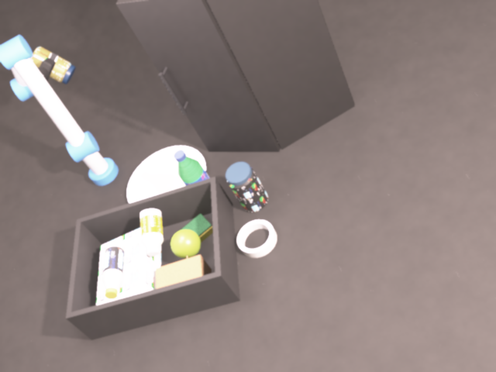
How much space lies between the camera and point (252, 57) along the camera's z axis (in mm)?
1665

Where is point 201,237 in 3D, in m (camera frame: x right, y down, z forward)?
(-0.119, 0.133, 1.787)

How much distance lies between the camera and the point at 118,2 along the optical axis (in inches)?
62.91

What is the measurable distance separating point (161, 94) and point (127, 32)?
0.432 m

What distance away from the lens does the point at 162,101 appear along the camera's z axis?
221.6 centimetres

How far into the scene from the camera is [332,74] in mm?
1794

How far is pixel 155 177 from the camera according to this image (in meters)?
2.008

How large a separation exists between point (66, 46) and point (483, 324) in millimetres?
1877

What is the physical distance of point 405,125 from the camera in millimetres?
1792

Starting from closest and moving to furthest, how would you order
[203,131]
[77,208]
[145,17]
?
[145,17] → [203,131] → [77,208]

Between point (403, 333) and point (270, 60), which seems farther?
point (270, 60)

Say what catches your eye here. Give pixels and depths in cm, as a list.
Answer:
- jar (60, 67): 212.1 cm

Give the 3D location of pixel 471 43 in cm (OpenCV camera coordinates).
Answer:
(60.7, -38.8, 188.4)

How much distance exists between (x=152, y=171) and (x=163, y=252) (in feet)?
0.985

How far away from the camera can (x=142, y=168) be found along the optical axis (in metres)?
2.038

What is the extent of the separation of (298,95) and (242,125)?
6.67 inches

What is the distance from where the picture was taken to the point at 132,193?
6.528ft

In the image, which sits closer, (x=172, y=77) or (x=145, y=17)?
(x=145, y=17)
